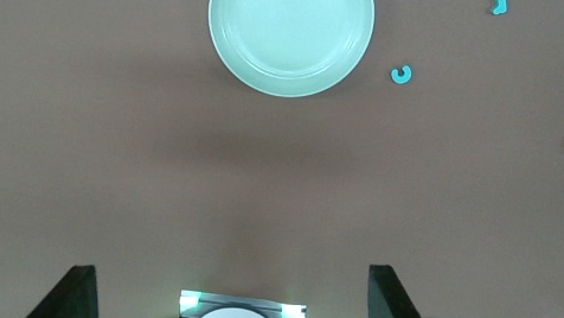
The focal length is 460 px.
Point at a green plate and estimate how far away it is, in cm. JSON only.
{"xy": [292, 10], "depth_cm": 56.2}
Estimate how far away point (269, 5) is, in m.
0.561
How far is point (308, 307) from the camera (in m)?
0.700
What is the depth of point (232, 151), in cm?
62.6
